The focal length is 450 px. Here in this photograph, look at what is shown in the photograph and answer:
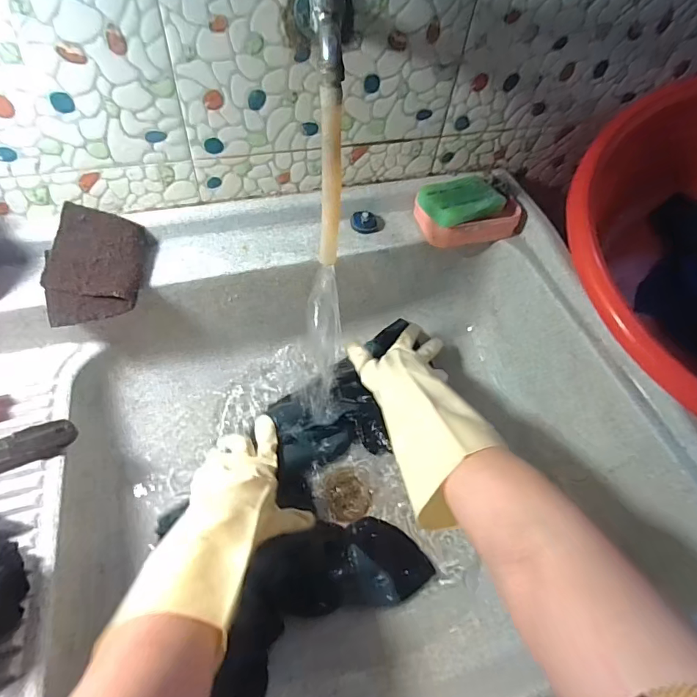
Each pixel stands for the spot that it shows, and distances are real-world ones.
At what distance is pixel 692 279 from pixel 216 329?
25.96 inches

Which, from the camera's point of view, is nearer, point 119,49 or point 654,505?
point 119,49

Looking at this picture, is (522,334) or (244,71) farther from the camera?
(522,334)

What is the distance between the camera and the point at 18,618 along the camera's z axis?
0.338 meters

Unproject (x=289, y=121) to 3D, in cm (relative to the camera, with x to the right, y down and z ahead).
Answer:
(-6.3, -24.4, 48.0)

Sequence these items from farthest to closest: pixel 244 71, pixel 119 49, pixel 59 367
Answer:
pixel 59 367, pixel 244 71, pixel 119 49

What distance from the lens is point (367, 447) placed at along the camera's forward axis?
1.959ft

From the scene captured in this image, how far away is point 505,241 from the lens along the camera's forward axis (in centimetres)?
57.8

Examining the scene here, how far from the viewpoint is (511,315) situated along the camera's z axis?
598mm

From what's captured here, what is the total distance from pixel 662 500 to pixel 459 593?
23.1cm

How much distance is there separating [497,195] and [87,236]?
0.471 meters

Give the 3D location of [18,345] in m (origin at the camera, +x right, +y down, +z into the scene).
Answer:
(-0.362, -0.004, 0.491)

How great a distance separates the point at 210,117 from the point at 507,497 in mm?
446

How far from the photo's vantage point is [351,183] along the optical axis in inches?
22.22

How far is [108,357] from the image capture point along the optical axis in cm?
54.6

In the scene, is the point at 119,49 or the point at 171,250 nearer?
the point at 119,49

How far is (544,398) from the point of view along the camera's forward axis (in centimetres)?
57.5

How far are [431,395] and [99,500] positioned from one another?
36.5 cm

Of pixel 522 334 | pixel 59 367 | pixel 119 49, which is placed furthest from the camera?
pixel 522 334

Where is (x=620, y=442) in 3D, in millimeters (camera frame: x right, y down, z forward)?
(288, 100, 474)

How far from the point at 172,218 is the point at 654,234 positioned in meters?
0.657

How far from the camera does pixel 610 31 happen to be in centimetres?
50.6

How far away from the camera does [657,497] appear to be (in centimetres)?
44.5
